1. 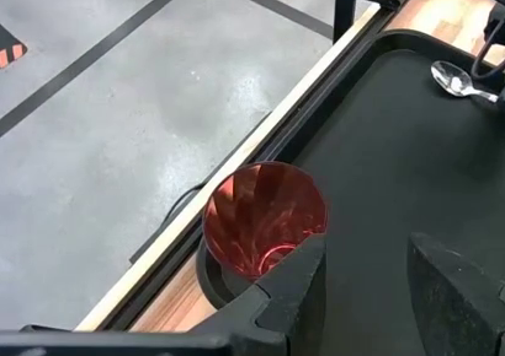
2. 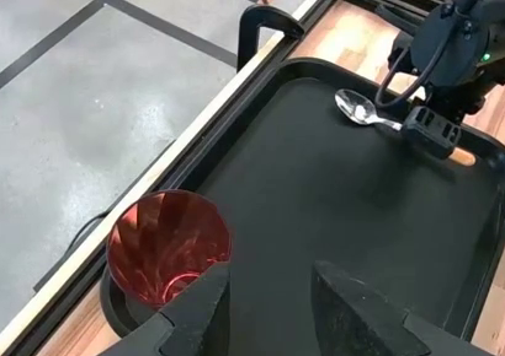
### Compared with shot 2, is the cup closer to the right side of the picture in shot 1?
yes

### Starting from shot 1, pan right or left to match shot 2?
right

